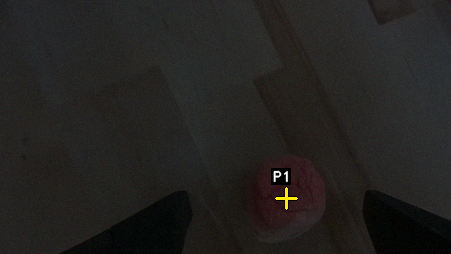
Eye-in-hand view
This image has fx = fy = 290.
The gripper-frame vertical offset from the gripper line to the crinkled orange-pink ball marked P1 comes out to 0.3 inches up.
